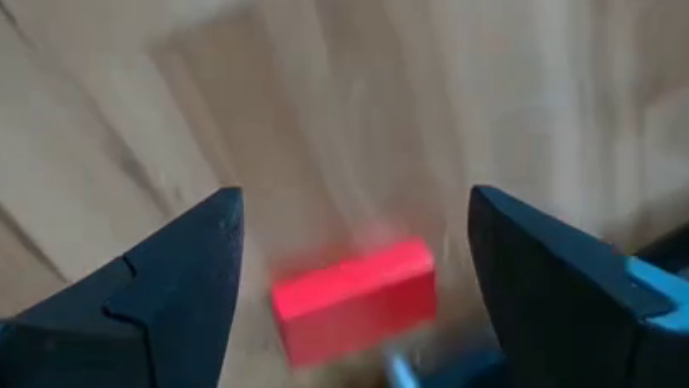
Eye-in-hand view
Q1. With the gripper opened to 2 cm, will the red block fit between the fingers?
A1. no

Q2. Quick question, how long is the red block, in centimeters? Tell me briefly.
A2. I'd say 6.1 cm.

